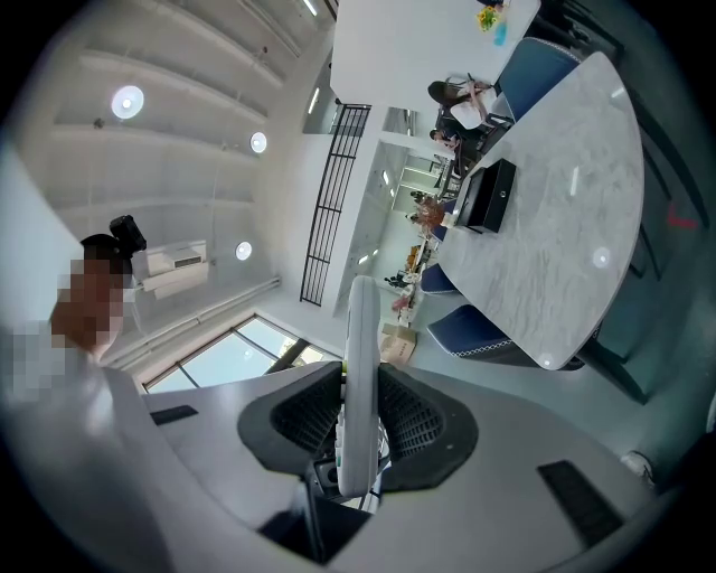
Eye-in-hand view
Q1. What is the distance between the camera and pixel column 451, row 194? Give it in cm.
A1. 262.0

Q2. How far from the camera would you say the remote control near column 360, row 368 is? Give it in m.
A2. 0.092

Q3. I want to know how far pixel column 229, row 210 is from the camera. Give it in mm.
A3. 3852

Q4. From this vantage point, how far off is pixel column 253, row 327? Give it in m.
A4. 4.346

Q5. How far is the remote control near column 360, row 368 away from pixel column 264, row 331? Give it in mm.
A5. 5221

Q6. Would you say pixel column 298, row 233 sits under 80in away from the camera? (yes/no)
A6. no

